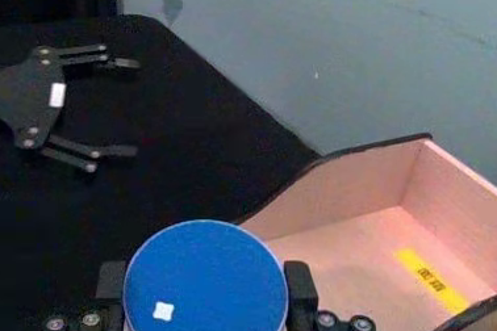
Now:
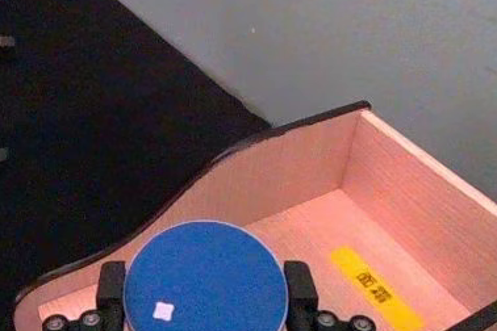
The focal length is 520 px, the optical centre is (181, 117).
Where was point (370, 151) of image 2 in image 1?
[430, 174]
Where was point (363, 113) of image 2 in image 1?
[426, 142]
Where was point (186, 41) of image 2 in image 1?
[249, 82]
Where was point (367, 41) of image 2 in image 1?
[423, 89]
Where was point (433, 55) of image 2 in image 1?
[482, 104]
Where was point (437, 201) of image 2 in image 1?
[487, 214]
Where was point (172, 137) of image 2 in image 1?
[239, 162]
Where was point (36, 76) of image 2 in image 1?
[116, 102]
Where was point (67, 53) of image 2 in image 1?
[142, 84]
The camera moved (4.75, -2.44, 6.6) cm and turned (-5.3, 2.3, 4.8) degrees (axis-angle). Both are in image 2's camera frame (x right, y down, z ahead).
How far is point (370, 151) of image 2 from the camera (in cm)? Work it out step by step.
Match in image 1: (430, 174)
Lens distortion: small
With the camera's turn undone = (430, 174) rotated by (5.3, -2.3, -4.8) degrees = (406, 105)
Disparity in y = 105 - 151 = -46 px
Pixels from centre = 105 - 117 = -12 px
Depth = (focal length × move down - pixels from centre × move ahead) / disparity = (520 × (-2.44) - (-12) × 6.6) / (-46) = (-1268.8 - (-79.2)) / (-46) = -1189.6 / (-46) = 25.9 cm
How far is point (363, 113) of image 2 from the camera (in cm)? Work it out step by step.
Match in image 1: (426, 142)
Lens distortion: small
With the camera's turn undone = (426, 142) rotated by (5.3, -2.3, -4.8) degrees = (401, 74)
Disparity in y = 74 - 113 = -39 px
Pixels from centre = 74 - 117 = -43 px
Depth = (focal length × move down - pixels from centre × move ahead) / disparity = (520 × (-2.44) - (-43) × 6.6) / (-39) = (-1268.8 - (-283.8)) / (-39) = -985 / (-39) = 25.3 cm
